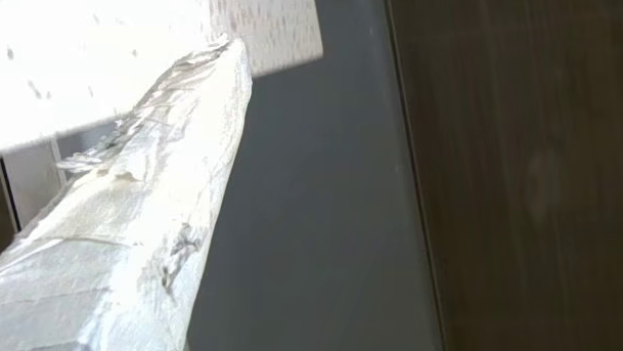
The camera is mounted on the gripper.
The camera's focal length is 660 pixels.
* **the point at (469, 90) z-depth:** 1231 mm
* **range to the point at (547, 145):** 1190 mm
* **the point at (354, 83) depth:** 1112 mm
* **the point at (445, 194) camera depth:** 1310 mm
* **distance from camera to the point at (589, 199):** 1180 mm
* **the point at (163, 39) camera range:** 266 mm
